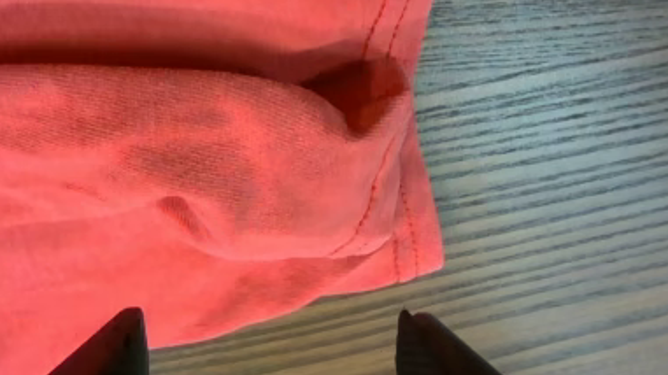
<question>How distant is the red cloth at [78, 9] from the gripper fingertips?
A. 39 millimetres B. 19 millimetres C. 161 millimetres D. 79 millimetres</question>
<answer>D</answer>
